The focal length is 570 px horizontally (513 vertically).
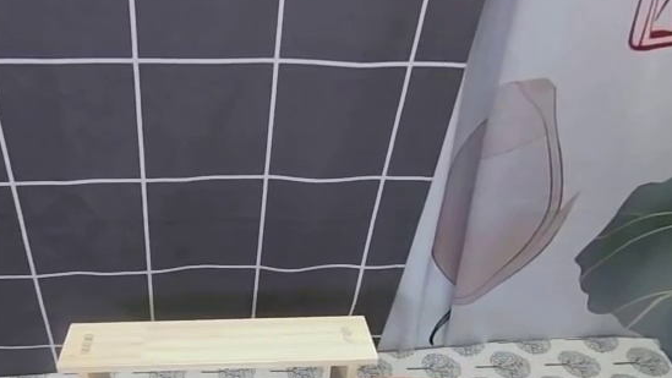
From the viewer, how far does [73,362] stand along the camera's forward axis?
1.574ft

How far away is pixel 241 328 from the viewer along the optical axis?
0.550 metres

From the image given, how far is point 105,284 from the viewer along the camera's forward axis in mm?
611

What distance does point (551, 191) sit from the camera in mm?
683

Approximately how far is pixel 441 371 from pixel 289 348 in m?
0.289

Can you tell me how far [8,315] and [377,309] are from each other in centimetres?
44.5

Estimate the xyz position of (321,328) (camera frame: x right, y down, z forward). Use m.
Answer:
(-0.012, 0.152, 0.557)

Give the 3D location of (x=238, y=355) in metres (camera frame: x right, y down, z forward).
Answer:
(-0.089, 0.172, 0.514)

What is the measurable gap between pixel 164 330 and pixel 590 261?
20.46 inches

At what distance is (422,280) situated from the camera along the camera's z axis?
0.728m

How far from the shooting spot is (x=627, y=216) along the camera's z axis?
29.26 inches

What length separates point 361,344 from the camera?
53.5 cm

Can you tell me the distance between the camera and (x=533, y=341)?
80.3 cm

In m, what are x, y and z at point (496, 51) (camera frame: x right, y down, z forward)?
(0.150, -0.143, 0.625)

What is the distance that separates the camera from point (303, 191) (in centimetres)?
60.7

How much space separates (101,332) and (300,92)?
0.321 metres
